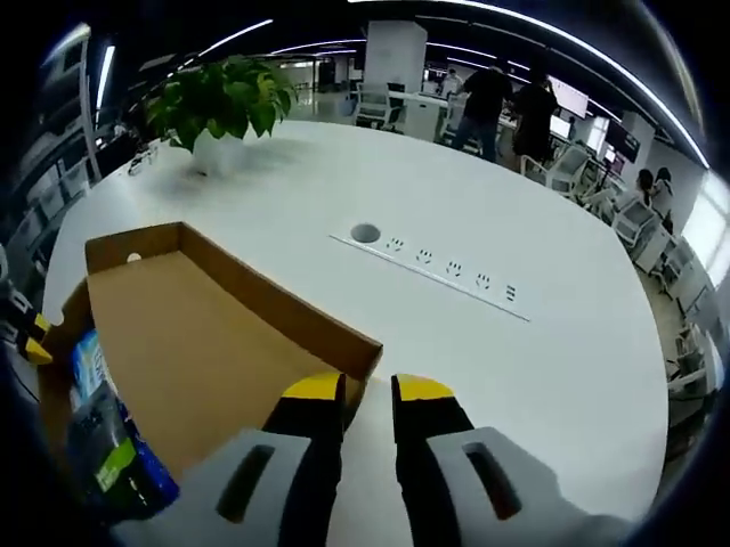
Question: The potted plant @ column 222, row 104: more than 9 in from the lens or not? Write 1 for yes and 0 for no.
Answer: 1

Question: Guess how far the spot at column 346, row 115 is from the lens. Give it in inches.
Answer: Somewhere near 152.4 in.

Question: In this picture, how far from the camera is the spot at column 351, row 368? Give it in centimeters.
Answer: Close to 18.0 cm.

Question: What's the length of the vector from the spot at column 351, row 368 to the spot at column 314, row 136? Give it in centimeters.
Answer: They're about 75.8 cm apart.

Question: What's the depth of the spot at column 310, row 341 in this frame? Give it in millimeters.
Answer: It's about 190 mm away.

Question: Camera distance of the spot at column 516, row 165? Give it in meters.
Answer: Looks like 2.127 m.

